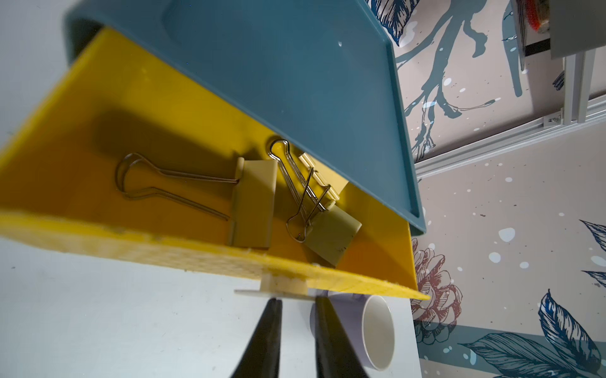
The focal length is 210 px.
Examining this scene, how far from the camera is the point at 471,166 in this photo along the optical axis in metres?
0.62

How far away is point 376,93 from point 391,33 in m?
0.31

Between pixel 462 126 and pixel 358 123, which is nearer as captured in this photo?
pixel 358 123

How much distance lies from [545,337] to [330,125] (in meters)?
0.69

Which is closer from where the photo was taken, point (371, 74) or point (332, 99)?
point (332, 99)

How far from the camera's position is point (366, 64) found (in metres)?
0.16

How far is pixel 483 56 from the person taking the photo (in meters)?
0.42

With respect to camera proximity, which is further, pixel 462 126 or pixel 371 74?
pixel 462 126

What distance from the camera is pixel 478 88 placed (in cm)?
48.8

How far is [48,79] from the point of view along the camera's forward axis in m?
0.21

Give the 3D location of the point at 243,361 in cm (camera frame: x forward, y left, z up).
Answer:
(6.2, 1.6, -4.8)

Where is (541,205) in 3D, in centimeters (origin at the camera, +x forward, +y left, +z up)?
(49.8, -56.8, -4.6)

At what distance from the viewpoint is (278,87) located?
84 millimetres

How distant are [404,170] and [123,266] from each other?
264mm

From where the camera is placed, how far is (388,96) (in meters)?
0.17

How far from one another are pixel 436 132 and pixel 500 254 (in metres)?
0.34

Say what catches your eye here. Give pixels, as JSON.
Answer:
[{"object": "yellow clips", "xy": [252, 203]}]

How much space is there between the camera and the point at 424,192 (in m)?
0.70
